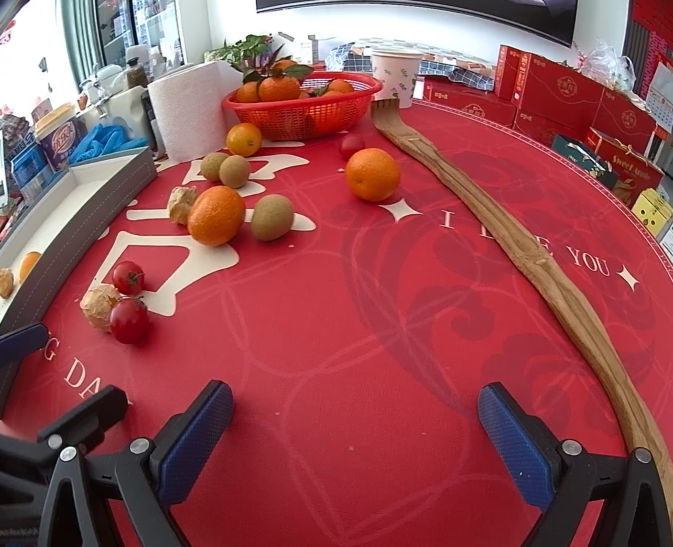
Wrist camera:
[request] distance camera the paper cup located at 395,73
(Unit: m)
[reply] 0.311 m
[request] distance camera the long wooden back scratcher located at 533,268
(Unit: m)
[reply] 0.141 m
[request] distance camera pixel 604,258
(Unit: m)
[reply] 0.158 m
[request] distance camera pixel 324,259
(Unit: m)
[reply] 0.161 m
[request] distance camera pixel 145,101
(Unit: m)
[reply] 0.261 m
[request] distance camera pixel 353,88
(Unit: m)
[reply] 0.300 m
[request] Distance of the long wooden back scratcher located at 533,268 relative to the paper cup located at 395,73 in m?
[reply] 0.309 m
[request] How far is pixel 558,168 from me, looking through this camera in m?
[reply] 0.256 m
